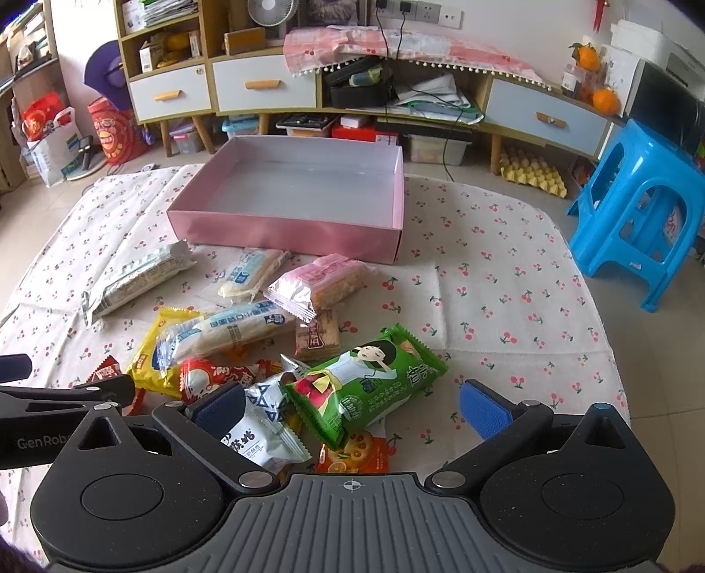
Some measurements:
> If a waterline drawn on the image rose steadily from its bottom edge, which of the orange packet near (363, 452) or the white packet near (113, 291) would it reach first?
the orange packet
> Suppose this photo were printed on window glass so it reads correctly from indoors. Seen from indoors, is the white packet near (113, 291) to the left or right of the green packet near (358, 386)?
left
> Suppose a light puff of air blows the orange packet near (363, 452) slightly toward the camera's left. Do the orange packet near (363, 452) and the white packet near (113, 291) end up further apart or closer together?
closer together
